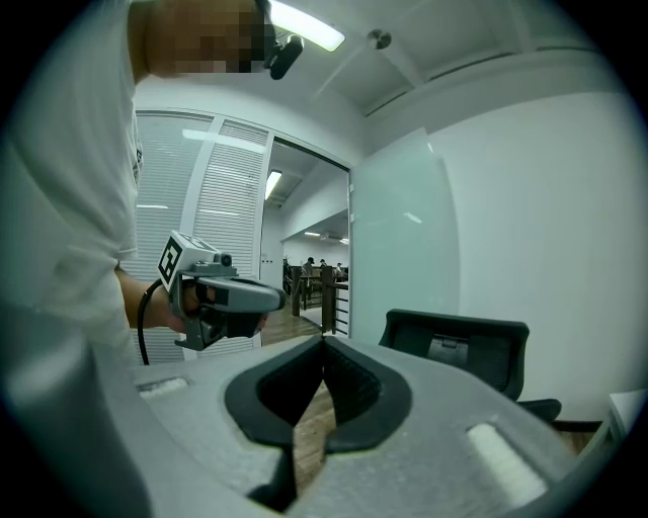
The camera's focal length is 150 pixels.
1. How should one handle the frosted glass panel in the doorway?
Gently, without striking it.
2. Depth reading at the point at [438, 352] in centimeters?
The distance from the camera to the point at [438, 352] is 19.3 centimetres.
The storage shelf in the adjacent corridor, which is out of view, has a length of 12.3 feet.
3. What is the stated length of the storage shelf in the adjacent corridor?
The storage shelf is stated to be 12.3 feet long.
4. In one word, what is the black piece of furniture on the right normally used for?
Sitting
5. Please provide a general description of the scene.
The photo shows a white-walled indoor room, seen through a wide-angle lens with the gripper's dark jaws in the foreground. On the left, a person in a white top holds a grey device bearing a black-and-white marker. An open doorway leads to another area where people are visible in the distance, and a black chair stands on the right.
